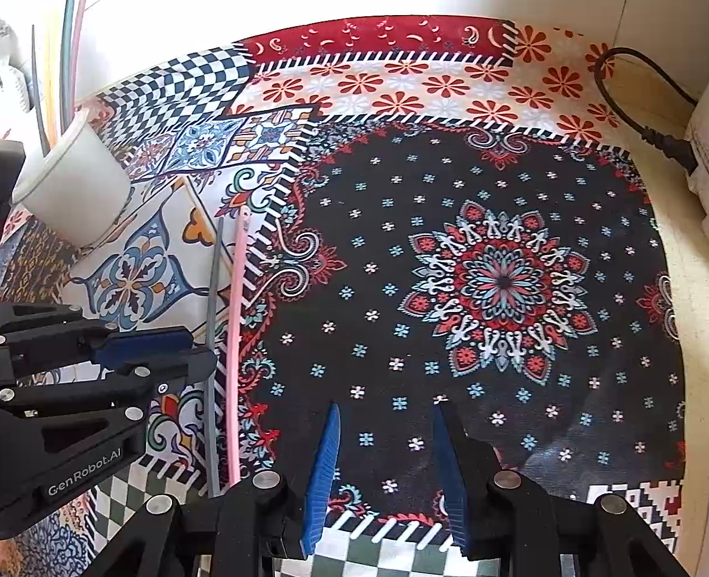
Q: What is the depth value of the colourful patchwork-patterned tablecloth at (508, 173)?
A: 197 mm from the camera.
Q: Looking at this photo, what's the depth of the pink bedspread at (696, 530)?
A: I can't spot any pink bedspread.
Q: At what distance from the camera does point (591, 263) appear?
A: Point (591, 263) sits about 162 mm away.
